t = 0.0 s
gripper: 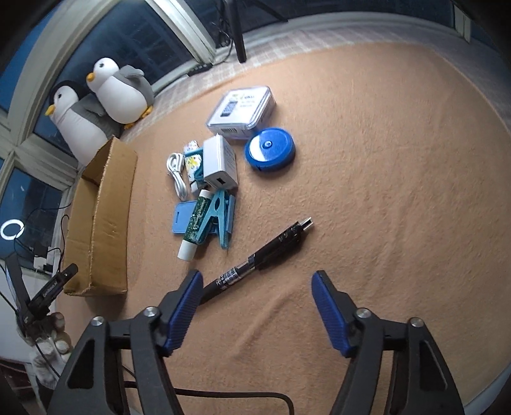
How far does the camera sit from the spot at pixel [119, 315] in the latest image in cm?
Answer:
21.5 cm
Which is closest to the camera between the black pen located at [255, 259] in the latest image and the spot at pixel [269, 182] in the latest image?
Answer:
the black pen located at [255, 259] in the latest image
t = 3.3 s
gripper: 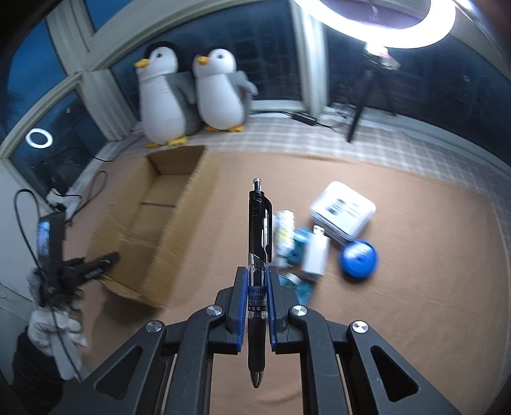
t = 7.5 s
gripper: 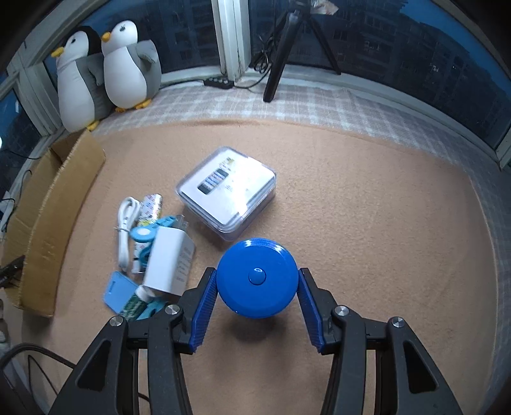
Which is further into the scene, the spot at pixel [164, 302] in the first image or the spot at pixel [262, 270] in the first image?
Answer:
the spot at pixel [262, 270] in the first image
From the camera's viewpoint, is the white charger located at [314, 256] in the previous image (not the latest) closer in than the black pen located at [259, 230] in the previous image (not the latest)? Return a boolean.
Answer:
false
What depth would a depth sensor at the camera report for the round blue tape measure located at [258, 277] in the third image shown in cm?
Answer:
10.9 cm
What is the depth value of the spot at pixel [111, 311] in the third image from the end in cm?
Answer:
22.4 cm
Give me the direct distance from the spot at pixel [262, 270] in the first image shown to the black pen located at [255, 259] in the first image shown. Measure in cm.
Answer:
1.3 cm
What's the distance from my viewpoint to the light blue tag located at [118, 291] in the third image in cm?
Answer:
14.1 cm
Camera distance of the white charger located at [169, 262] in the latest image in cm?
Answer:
12.4 cm
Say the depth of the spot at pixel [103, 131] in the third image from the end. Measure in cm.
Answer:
36.2 cm
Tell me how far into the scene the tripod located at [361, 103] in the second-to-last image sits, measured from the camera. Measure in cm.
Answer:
28.6 cm
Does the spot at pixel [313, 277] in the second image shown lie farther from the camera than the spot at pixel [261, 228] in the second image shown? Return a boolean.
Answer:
true
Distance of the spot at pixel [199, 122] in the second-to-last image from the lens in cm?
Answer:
46.2 cm
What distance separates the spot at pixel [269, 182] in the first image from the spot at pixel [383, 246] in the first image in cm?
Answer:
11.7 cm
